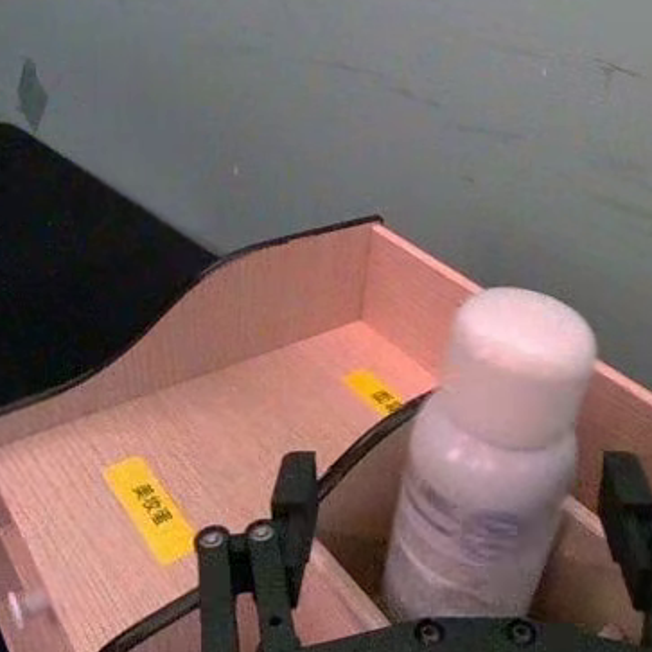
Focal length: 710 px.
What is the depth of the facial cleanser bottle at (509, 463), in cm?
17.5
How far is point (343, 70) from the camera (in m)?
0.426
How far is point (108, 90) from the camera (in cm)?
62.0
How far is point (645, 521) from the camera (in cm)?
14.6
